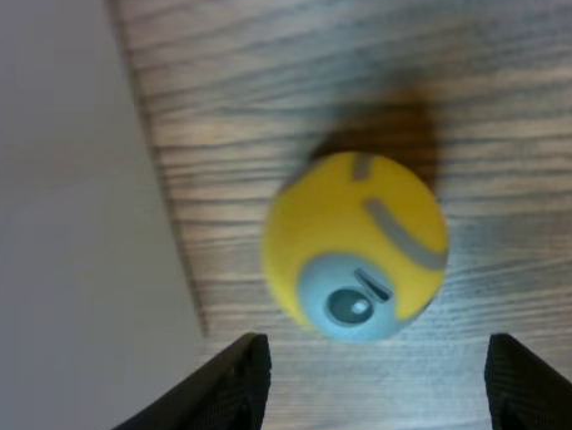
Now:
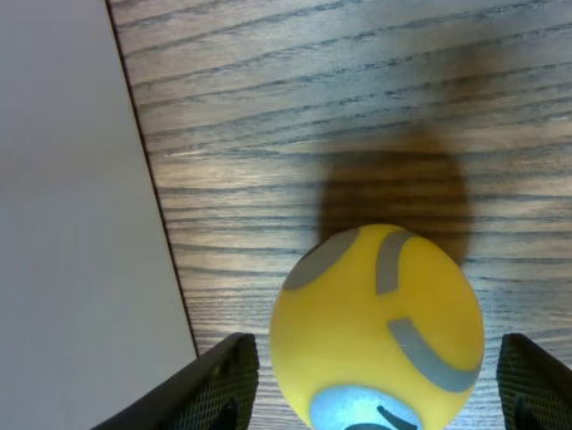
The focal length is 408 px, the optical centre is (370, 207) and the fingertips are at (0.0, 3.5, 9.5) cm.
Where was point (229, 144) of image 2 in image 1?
[219, 103]
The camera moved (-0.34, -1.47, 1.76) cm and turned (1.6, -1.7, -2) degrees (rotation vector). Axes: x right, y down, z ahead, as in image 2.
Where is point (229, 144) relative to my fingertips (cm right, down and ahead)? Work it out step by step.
Same point in image 1: (219, 103)
Lens distortion: small
Corrected for the turn = (219, 103) rotated by (-1.6, 1.7, 2) degrees = (237, 111)
Disparity in y = 111 - 144 = -33 px
Pixels from centre = 111 - 207 = -96 px
Depth = (focal length · move down - pixels from centre · move ahead) / disparity = (408 · (-1.47) - (-96) · 1.76) / (-33) = (-599.76 - (-168.96)) / (-33) = -430.8 / (-33) = 13.1 cm
Right of the camera = (x - centre x) · depth / focal length = (229 - 370) · 13.1 / 408 = -4.5 cm
Down from the camera = (y - centre y) · depth / focal length = (144 - 207) · 13.1 / 408 = -2.0 cm
Offset = (right, down, depth) - fingertips = (-4.5, -2.0, 13.1) - (0.0, 3.5, 9.5) = (-4.5, -5.5, 3.6) cm
Is that point where the fingertips would close? no
